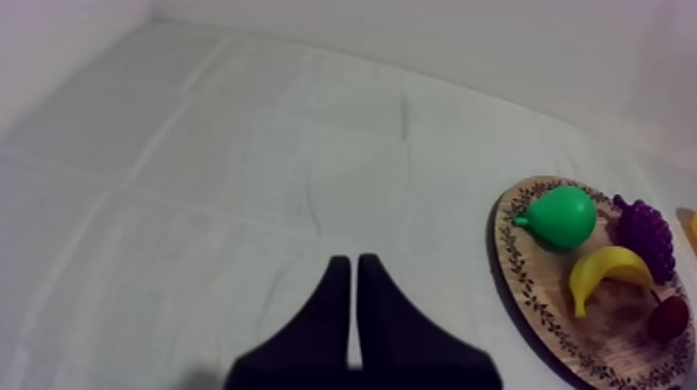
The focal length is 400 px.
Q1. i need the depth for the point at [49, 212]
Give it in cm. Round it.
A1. around 31 centimeters

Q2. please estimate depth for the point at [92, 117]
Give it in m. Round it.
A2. around 0.40 meters

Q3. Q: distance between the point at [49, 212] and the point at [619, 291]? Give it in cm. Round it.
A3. around 60 centimeters

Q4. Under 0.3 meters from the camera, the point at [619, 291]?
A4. no

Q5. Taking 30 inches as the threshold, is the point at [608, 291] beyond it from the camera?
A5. no

